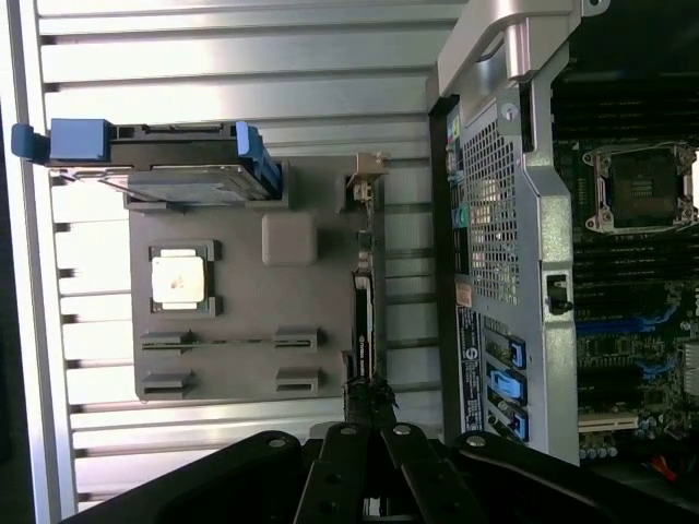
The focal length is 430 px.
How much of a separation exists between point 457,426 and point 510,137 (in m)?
0.247

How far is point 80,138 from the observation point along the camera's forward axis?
21.0cm

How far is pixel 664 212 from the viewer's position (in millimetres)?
363

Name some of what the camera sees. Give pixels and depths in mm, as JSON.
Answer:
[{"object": "flat grey plastic holder tray", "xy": [241, 329], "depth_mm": 370}, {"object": "open dark grey computer case", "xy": [513, 218], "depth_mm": 239}, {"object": "blue carrier", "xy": [176, 176], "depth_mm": 232}, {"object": "square silvery processor chip", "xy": [177, 276], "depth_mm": 351}]

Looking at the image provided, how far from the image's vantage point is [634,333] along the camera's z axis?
14.48 inches

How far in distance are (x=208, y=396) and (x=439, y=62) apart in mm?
328

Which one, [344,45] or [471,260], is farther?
[344,45]

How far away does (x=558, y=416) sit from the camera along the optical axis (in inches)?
8.42

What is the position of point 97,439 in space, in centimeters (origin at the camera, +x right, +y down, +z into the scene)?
(-22.2, 15.3, 37.7)

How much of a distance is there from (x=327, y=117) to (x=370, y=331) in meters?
0.192

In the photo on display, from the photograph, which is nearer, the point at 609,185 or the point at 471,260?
the point at 471,260

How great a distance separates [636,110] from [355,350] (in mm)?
311

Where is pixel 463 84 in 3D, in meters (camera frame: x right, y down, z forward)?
(0.080, -0.127, 0.298)

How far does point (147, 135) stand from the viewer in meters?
0.217

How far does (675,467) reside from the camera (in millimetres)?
339

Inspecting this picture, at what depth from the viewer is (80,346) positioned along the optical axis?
1.226 feet

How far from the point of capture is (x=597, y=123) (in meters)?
0.359

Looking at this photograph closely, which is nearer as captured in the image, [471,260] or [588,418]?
[471,260]
